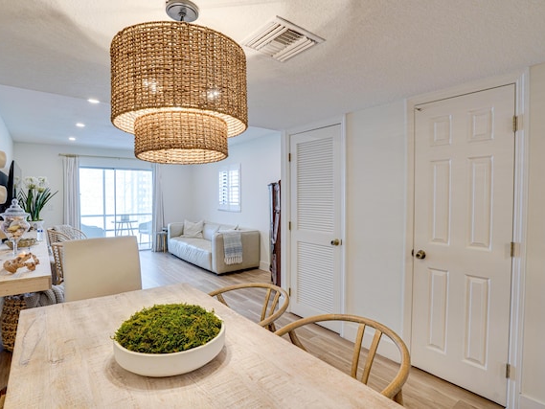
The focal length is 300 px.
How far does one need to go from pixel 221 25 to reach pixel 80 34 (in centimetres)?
66

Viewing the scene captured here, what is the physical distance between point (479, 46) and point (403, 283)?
5.51 feet

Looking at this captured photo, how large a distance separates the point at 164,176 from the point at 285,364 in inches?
274

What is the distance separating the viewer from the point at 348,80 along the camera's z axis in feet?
6.67

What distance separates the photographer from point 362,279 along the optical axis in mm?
2767

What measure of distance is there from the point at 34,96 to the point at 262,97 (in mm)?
2715

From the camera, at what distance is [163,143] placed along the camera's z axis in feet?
3.73

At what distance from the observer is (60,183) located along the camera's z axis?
6.19 m

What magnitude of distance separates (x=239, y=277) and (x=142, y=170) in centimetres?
398

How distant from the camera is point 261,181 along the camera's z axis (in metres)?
5.50

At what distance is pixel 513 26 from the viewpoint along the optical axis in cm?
139

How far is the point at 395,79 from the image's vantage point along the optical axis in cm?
200

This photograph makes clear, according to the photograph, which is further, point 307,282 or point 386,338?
point 307,282

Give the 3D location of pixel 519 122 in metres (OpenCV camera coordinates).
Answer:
(1.51, -0.50, 1.90)

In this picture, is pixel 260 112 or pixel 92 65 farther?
pixel 260 112

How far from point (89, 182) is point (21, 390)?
6692 mm

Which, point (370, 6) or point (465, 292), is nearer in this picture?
point (370, 6)

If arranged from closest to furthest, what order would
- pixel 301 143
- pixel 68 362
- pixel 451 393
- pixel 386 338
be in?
pixel 68 362 → pixel 451 393 → pixel 386 338 → pixel 301 143

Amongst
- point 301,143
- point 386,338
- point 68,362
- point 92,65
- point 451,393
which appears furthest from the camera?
point 301,143

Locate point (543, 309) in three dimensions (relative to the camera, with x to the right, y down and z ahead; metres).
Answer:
(1.60, 0.62, 1.84)

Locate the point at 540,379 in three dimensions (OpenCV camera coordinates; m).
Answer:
(1.59, 1.04, 1.85)

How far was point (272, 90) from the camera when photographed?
219 cm

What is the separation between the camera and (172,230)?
6705mm
